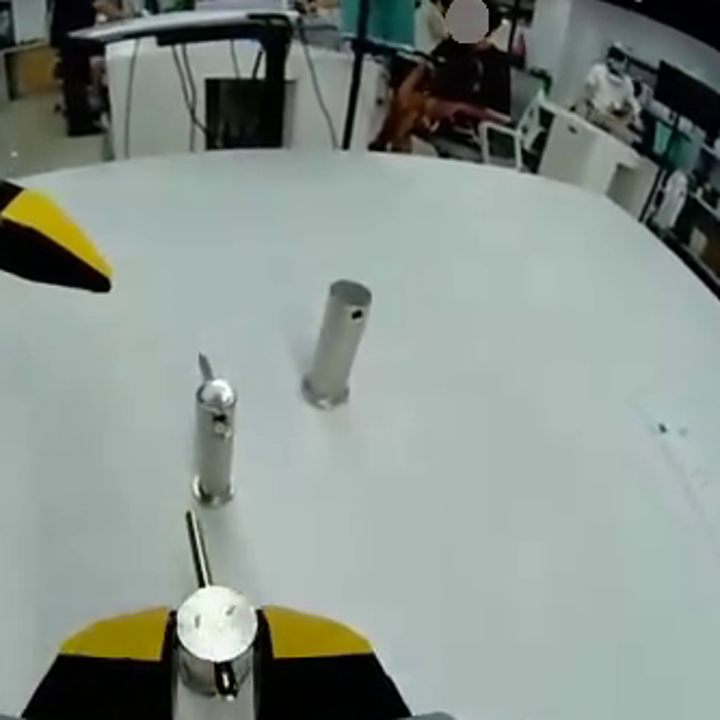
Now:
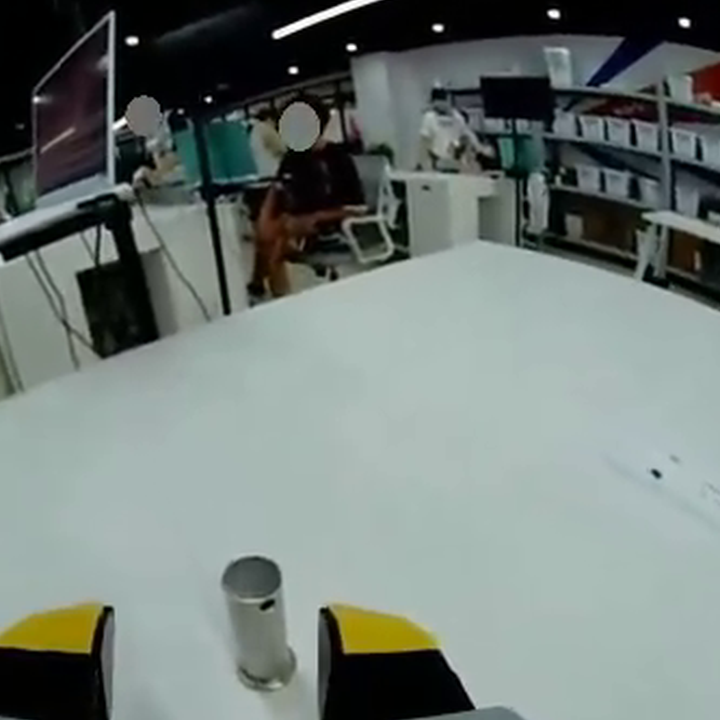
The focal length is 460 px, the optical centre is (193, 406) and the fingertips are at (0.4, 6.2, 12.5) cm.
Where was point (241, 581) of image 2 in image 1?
[341, 292]
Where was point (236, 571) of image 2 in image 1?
[338, 286]
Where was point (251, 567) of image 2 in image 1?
[349, 287]
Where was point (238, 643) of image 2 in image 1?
[316, 354]
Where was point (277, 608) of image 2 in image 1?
[362, 323]
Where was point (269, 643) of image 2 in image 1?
[336, 367]
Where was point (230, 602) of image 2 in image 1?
[329, 303]
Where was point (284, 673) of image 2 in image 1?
[337, 398]
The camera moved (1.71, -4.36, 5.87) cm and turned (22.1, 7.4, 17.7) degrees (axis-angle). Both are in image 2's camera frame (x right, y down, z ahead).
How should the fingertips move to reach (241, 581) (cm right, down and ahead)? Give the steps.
Same point in image 1: (341, 292)
Lens distortion: too large to triangulate
Depth ≈ 13.9 cm
Right of the camera ≈ 1.5 cm
Down from the camera ≈ 5.6 cm
From the fingertips = (right, down, depth) − fingertips = (1.5, 5.6, 13.9) − (0.4, 6.2, 12.5) = (1.1, -0.6, 1.4) cm
Between the fingers? maybe
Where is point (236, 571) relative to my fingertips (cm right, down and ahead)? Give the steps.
Same point in image 1: (338, 286)
Lens distortion: too large to triangulate
Depth ≈ 14.2 cm
Right of the camera ≈ 1.4 cm
Down from the camera ≈ 5.4 cm
From the fingertips = (right, down, depth) − fingertips = (1.4, 5.4, 14.2) − (0.4, 6.2, 12.5) = (1.0, -0.8, 1.7) cm
Between the fingers? no
